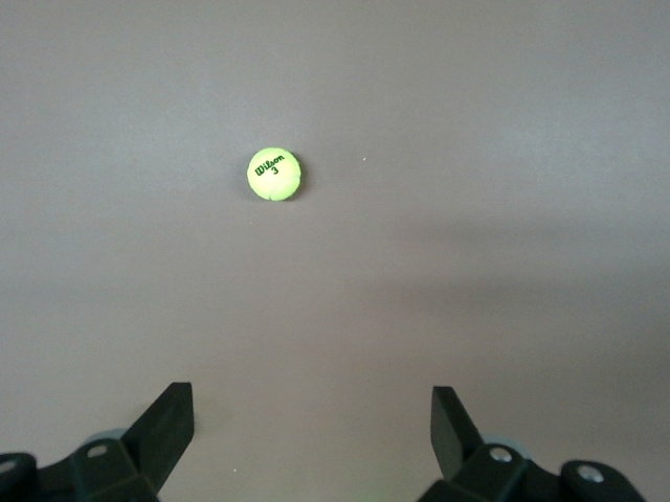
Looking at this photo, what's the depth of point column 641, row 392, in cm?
Roughly 61.9 centimeters
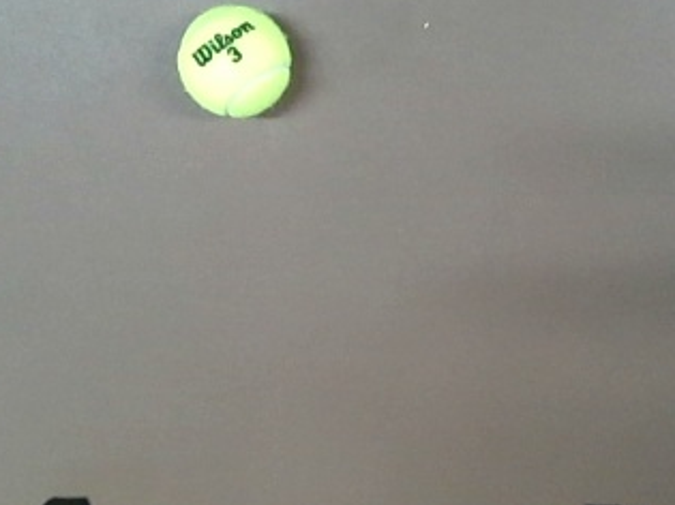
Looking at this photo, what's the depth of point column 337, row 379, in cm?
Roughly 59.7 centimeters
